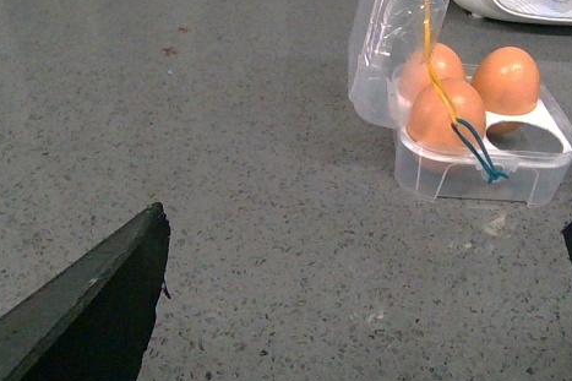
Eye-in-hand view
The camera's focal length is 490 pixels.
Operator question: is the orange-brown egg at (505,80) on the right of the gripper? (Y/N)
Y
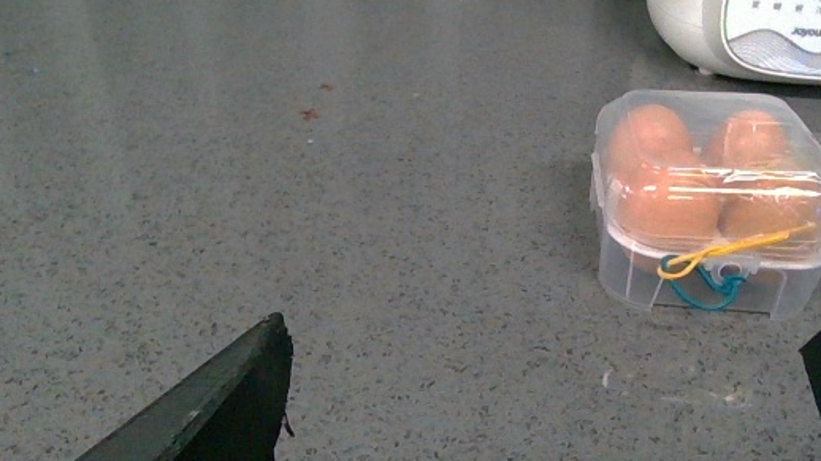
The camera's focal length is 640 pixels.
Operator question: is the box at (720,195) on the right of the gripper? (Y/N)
Y
